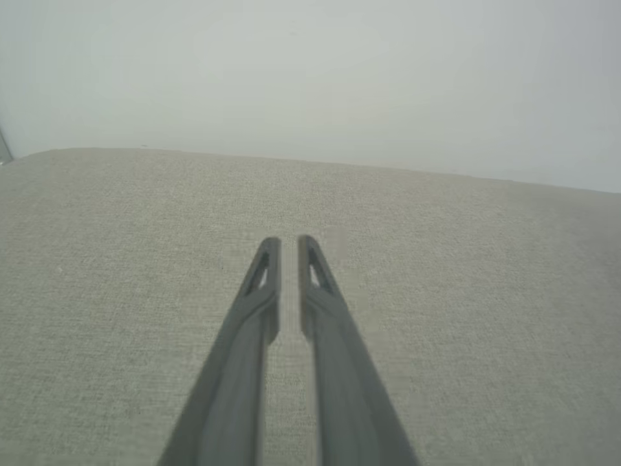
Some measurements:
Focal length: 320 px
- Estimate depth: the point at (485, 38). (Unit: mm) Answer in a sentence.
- Along the camera's viewing axis, the point at (485, 38) is 524 millimetres out.
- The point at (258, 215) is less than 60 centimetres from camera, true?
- yes
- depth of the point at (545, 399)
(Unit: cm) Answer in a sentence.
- Along the camera's viewing axis, the point at (545, 399) is 20.9 centimetres out.
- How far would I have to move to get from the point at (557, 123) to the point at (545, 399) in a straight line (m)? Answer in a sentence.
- A straight line from the point at (557, 123) to the point at (545, 399) would be 0.625 metres long.
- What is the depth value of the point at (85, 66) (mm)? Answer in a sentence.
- The point at (85, 66) is at a depth of 525 millimetres.
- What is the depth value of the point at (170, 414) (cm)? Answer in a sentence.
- The point at (170, 414) lies at roughly 17.4 centimetres from the camera.
